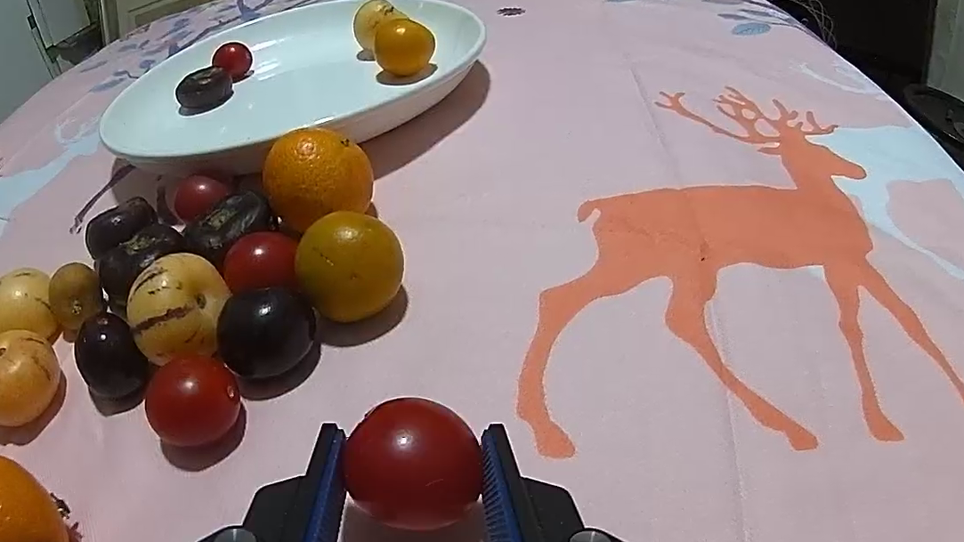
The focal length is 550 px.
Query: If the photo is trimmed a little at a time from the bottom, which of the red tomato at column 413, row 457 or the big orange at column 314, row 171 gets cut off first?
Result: The red tomato
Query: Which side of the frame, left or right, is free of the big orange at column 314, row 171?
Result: Right
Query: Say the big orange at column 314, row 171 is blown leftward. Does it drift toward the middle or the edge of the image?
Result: The edge
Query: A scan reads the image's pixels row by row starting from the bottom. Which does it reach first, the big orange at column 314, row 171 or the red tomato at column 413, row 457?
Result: The red tomato
